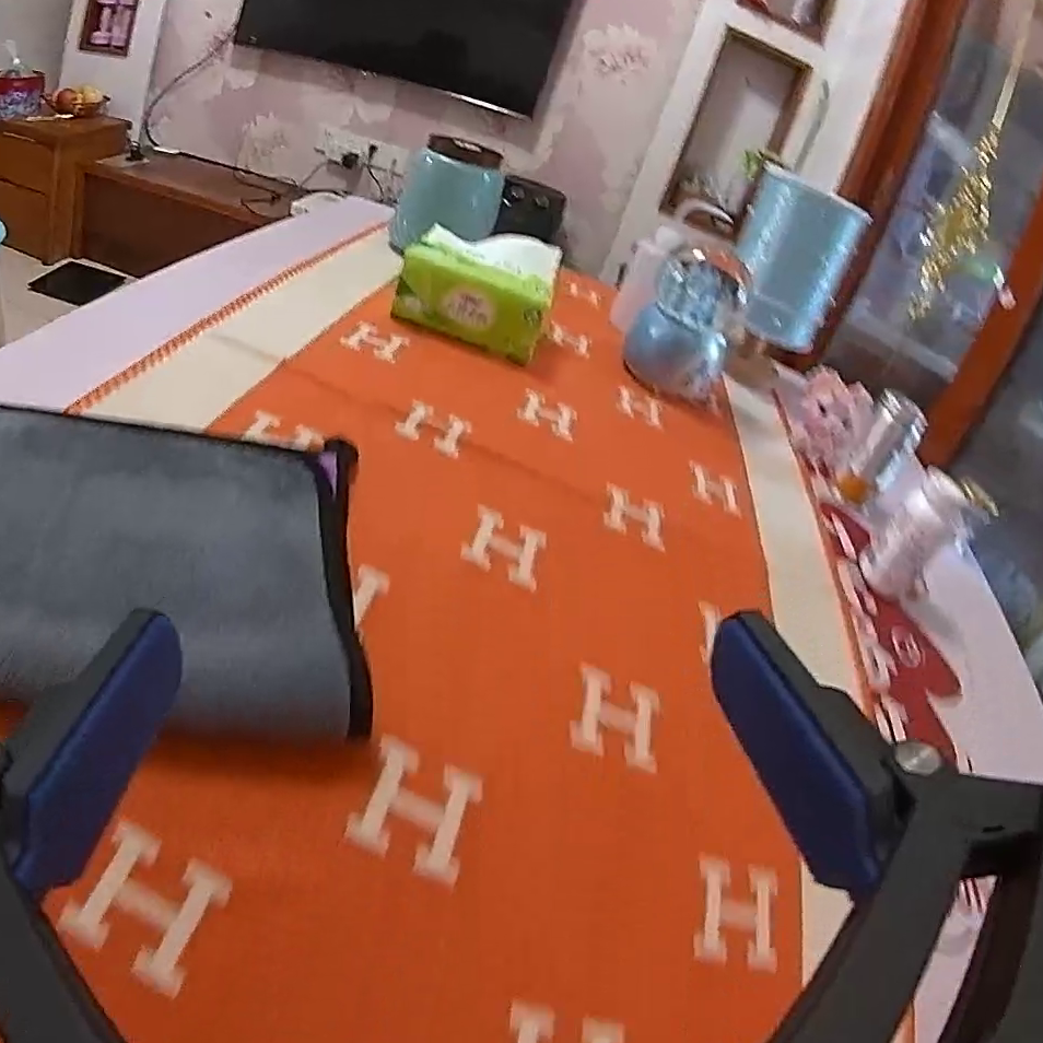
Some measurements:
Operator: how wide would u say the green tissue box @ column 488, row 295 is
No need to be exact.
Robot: roughly 134 millimeters
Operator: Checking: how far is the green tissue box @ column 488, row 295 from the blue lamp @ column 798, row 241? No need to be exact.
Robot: roughly 380 millimeters
